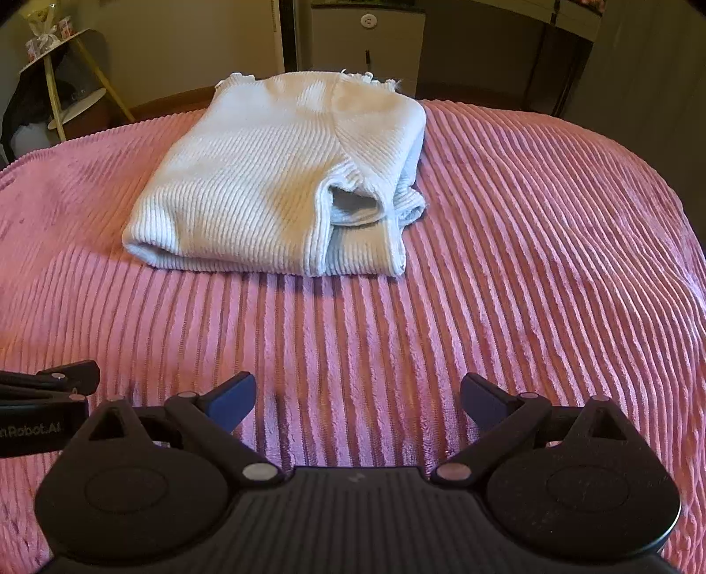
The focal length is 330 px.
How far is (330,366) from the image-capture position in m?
0.19

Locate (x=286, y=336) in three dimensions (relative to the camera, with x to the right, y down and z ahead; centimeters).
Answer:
(-4.3, 2.2, 19.7)

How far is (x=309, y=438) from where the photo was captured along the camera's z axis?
16.8cm

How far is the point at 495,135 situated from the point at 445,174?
0.359 ft

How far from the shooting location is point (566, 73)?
106.8 centimetres

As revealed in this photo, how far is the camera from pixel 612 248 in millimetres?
245

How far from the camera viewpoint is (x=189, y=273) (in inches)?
8.51

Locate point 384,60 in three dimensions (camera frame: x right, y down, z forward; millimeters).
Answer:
(100, -897, 990)

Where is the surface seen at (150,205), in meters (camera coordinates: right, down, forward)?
(-0.140, -0.065, 0.185)

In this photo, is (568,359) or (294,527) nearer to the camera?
(294,527)

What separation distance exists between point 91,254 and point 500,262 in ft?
1.11

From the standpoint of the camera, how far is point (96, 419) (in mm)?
63

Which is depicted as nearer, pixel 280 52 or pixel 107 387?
pixel 107 387

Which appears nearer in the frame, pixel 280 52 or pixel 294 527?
pixel 294 527

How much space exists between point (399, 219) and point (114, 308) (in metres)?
0.22

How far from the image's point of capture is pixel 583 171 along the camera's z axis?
299 mm

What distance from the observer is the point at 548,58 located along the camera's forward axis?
1.13 metres

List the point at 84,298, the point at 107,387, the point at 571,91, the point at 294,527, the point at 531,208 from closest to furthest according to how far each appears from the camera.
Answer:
the point at 294,527, the point at 107,387, the point at 84,298, the point at 531,208, the point at 571,91

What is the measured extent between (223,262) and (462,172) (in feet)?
0.74

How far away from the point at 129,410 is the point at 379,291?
16.8 centimetres

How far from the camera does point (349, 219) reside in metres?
0.21

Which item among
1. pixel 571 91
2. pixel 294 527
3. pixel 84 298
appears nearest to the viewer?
pixel 294 527

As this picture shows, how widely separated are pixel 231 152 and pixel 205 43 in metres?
1.65
